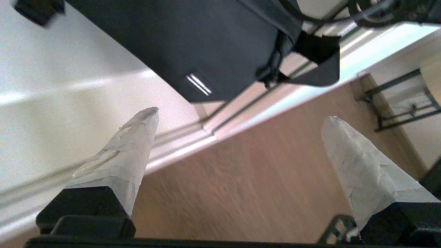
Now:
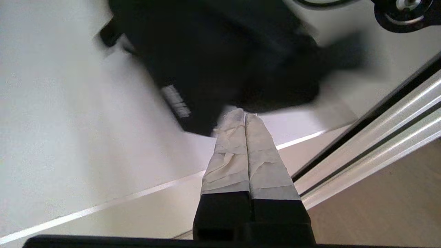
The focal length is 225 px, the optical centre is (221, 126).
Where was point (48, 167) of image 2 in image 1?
out of view
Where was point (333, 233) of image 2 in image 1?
[253, 157]
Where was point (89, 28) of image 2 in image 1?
out of view
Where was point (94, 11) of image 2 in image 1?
out of view
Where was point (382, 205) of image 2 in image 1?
[294, 136]
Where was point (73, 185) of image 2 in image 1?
out of view
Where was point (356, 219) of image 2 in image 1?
[272, 147]
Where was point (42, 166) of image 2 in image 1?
out of view
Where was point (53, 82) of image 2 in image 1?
out of view
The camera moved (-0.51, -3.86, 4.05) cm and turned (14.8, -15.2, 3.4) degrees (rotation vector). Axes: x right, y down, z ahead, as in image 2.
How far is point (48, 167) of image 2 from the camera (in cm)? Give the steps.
Match in image 1: out of view, so can't triangulate
Estimated depth: about 27.9 cm
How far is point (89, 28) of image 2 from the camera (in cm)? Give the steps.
Match in image 1: out of view, so can't triangulate
Estimated depth: about 36.8 cm
